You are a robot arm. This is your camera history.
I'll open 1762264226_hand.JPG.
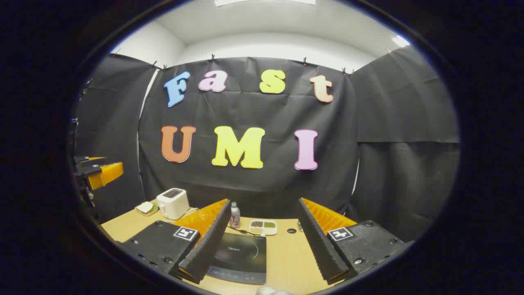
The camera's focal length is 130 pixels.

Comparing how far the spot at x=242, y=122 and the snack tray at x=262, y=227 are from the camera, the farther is the spot at x=242, y=122.
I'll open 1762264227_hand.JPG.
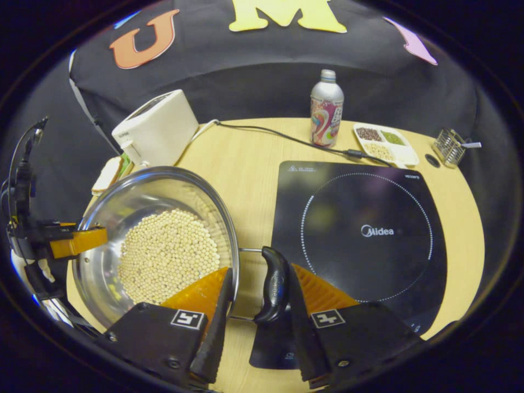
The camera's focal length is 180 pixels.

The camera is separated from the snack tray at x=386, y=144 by 33.5cm.
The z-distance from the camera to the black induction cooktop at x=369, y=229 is 19.6cm.
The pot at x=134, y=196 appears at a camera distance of 21.4cm.
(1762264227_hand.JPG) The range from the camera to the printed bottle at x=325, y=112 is 29.0cm.
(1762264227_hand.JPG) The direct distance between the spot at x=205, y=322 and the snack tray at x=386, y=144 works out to 48.0cm.
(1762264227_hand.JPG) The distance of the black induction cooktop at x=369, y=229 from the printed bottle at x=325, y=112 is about 25.2cm.
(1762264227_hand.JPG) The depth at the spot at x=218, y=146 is 42.7cm.
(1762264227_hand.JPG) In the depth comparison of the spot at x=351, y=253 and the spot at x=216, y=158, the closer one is the spot at x=351, y=253.
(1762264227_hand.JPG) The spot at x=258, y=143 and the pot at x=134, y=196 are 30.3cm apart.
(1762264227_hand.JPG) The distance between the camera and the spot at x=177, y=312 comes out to 6.3cm.
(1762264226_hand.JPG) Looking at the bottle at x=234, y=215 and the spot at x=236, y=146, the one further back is the spot at x=236, y=146.
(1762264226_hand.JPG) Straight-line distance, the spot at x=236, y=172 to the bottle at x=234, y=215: 34.1cm.
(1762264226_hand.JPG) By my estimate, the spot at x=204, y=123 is 88.3cm from the camera.
